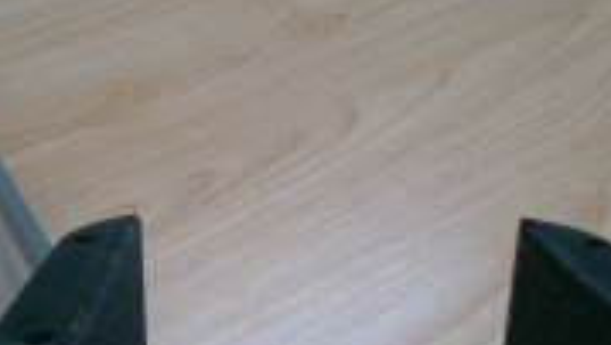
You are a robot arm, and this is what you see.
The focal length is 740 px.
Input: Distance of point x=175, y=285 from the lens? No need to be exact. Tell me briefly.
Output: Estimated at 27 cm.
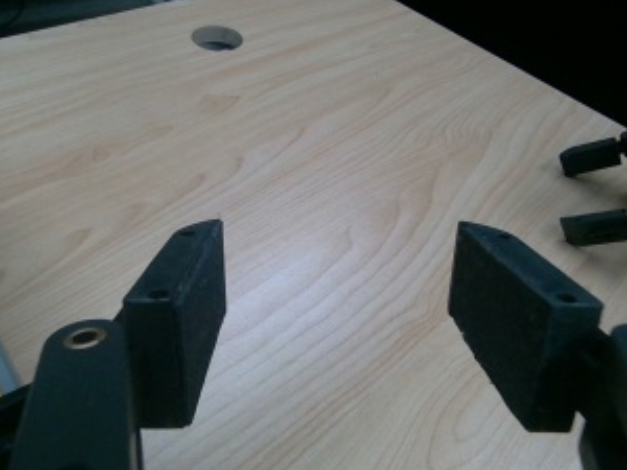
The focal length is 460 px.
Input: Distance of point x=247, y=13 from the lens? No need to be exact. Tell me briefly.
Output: Estimated at 47 cm.
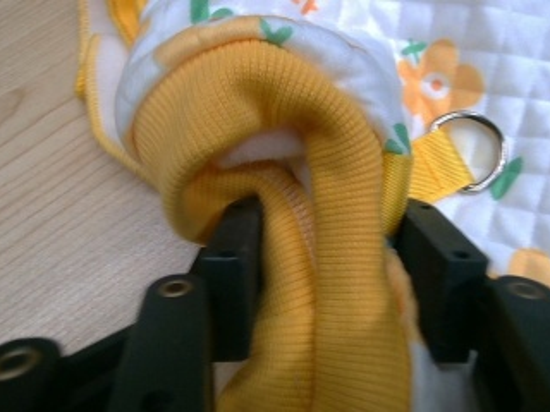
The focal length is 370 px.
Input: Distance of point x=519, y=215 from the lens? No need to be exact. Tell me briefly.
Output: Estimated at 11 cm.
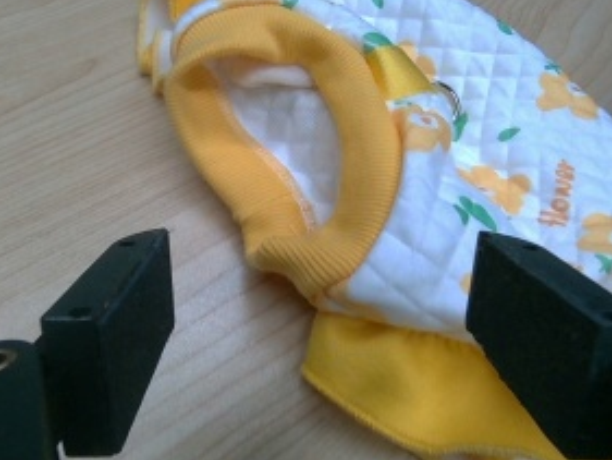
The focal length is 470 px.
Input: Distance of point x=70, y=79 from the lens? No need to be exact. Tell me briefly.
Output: Estimated at 20 cm.
